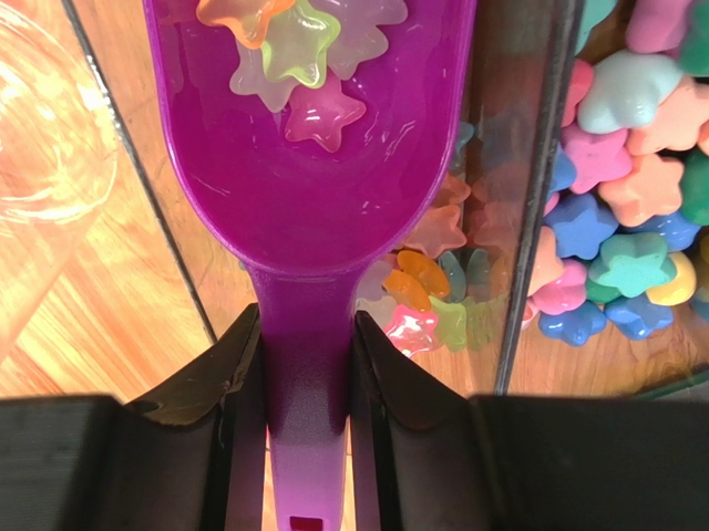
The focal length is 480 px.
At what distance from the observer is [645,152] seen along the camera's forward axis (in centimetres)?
14.3

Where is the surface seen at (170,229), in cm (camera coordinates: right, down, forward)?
(-7.1, -1.4, 17.7)

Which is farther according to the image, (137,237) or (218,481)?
(137,237)

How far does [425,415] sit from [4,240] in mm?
189

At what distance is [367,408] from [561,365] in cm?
18.1

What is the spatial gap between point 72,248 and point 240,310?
73 mm

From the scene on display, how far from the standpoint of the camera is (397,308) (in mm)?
176

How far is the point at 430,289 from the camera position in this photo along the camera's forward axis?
0.571 ft

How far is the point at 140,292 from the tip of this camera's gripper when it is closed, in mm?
94

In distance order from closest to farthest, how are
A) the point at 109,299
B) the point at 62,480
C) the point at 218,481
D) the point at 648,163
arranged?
the point at 62,480 < the point at 218,481 < the point at 648,163 < the point at 109,299

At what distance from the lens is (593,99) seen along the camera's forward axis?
13.0 centimetres

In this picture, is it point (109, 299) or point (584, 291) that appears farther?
point (109, 299)

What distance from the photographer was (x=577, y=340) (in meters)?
0.184

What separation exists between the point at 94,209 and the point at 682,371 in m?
0.268

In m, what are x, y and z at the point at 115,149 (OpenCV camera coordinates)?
(-0.081, -0.039, 0.155)

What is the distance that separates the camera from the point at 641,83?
4.95 inches

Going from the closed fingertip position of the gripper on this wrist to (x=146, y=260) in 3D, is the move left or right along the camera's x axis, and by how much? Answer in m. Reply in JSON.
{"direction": "left", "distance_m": 0.071}

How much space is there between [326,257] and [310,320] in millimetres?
17

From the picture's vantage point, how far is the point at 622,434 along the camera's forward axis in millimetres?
34

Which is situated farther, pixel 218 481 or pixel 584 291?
pixel 584 291

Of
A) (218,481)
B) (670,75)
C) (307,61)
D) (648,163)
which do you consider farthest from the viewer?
(648,163)

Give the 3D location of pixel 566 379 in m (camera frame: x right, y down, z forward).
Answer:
(0.102, 0.055, 0.240)

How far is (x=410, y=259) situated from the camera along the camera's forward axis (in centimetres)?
17.3

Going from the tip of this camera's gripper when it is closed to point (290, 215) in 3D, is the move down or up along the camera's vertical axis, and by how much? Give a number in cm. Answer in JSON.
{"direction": "up", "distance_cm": 2.7}

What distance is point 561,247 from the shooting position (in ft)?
0.533

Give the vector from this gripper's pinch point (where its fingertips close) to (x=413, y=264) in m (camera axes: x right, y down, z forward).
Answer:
(0.035, -0.017, 0.023)

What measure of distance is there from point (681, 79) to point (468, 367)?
14.2 cm
